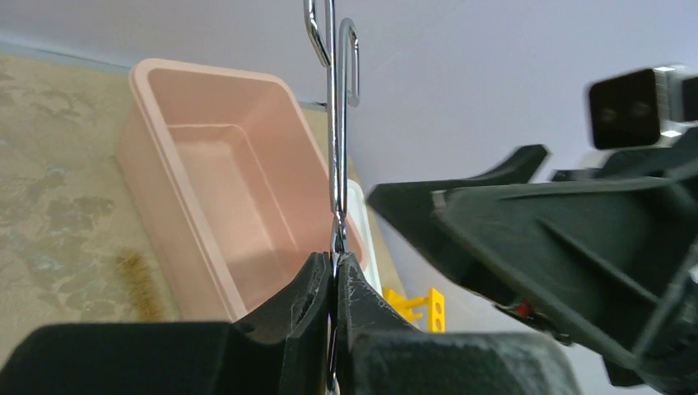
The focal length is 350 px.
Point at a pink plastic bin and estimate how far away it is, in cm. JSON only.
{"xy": [221, 160], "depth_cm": 53.3}
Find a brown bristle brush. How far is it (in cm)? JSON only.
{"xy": [132, 267], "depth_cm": 38.9}
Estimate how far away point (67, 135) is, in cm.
39.3
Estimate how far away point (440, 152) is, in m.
0.712
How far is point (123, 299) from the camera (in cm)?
37.0
